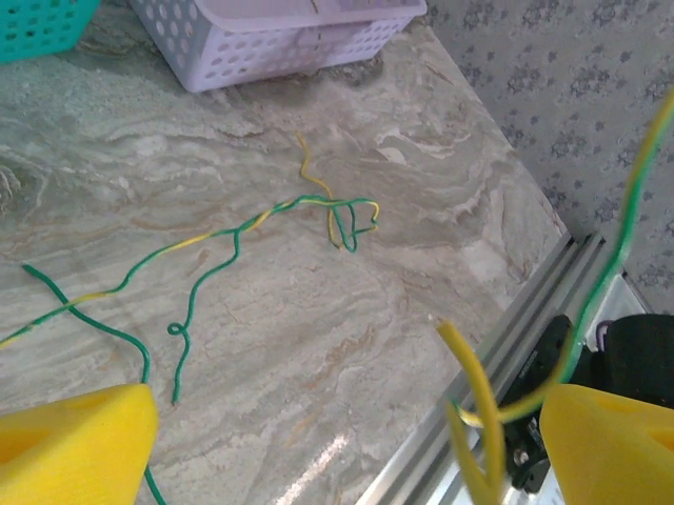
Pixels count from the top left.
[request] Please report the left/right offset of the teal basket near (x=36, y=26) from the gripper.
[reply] 7.2 in to the left, approximately.
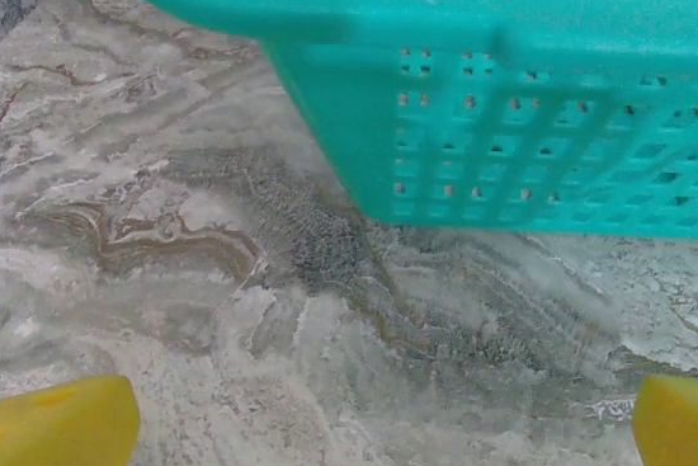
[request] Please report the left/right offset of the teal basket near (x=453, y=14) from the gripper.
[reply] 0.3 in to the right, approximately.
